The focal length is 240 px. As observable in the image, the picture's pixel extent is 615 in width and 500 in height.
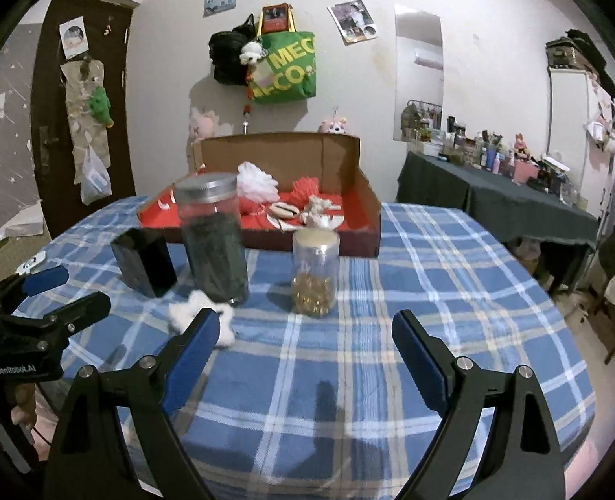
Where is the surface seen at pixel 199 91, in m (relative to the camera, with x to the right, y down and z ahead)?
(-0.633, -0.935, 1.104)

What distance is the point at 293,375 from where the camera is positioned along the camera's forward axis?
171mm

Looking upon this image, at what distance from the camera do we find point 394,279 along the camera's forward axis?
27.6 centimetres

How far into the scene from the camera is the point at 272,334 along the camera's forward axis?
0.21 meters

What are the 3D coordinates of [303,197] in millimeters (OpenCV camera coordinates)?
(-7, -96, 435)

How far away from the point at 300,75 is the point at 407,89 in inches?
24.05

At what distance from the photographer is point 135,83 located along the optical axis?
3.389 ft

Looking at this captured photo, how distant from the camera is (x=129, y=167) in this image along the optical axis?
1.32m

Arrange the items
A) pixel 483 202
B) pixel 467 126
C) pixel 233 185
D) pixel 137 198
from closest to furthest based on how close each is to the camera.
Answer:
pixel 233 185, pixel 137 198, pixel 483 202, pixel 467 126

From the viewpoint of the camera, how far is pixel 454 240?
1.193 ft

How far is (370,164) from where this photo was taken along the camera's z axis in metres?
1.28

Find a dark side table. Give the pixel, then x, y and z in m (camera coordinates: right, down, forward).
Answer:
(499, 195), at (0.669, -0.185, 0.636)

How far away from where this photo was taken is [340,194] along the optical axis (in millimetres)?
533

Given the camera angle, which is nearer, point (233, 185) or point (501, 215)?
point (233, 185)

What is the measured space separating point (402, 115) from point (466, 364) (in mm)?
1400

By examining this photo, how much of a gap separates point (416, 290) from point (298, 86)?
1.07 m

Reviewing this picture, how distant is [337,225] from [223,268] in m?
0.23

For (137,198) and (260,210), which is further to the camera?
(137,198)
